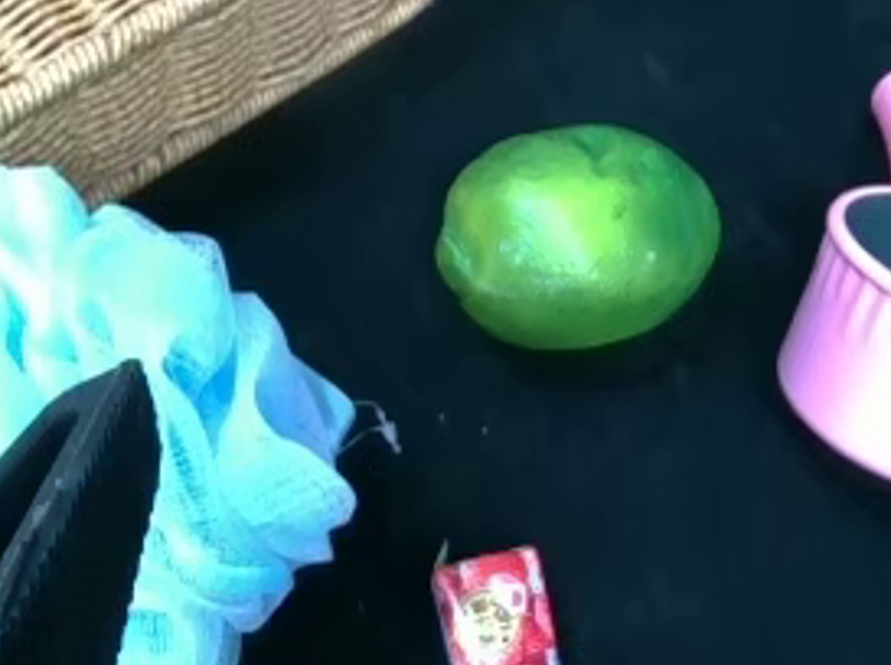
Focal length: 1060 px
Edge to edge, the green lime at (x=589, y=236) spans 8.0 cm.
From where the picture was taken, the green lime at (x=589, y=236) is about 28.1 cm away.
